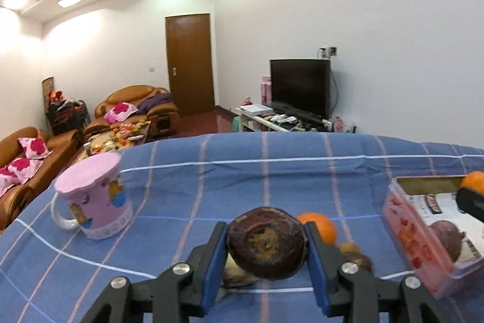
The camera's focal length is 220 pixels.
If a robot misplaced the pink mug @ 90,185 onto the dark brown round fruit @ 267,241's location, which direction in the image fixes it, left or right?
Left
If the picture were mirrored vertically, on which side of the pink mug would the dark brown round fruit @ 267,241 show up, right or left?
Right
Treated as a south-up map, would the pink mug lie to the south of the dark brown round fruit @ 267,241?
Yes
After the wrist spins the camera 180 degrees about its viewing axis, where does the pink box @ 416,240 appear, right or left?
Left
